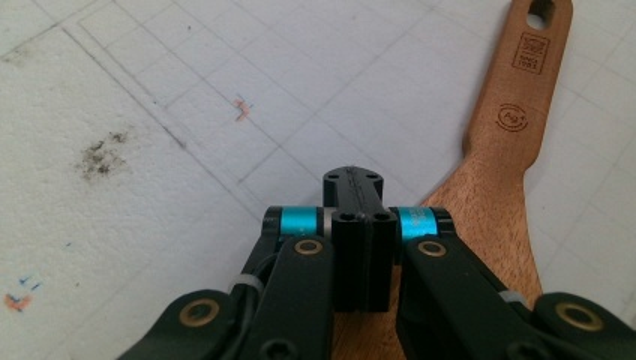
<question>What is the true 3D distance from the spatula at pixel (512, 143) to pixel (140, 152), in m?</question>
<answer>0.141 metres</answer>
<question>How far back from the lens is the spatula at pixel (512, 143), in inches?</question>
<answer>4.7 inches</answer>
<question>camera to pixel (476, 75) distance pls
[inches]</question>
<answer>5.3 inches</answer>
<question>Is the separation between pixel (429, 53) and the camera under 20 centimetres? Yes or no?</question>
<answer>yes</answer>
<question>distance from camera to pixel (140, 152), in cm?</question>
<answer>12.6 centimetres</answer>
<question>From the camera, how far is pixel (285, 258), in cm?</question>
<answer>6.4 centimetres</answer>
